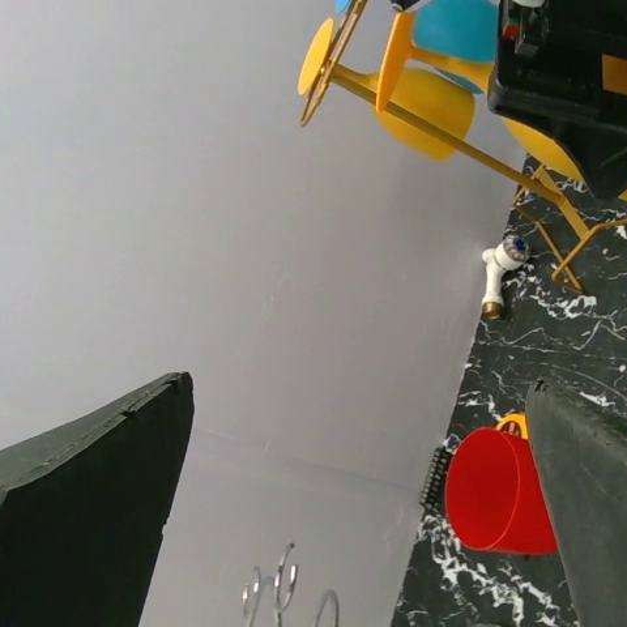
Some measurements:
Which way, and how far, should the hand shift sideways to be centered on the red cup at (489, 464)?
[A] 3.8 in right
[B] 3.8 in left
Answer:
A
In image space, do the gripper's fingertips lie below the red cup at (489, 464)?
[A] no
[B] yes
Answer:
A
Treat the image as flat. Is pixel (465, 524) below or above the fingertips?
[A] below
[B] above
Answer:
A
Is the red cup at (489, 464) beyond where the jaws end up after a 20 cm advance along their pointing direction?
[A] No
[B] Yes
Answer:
A
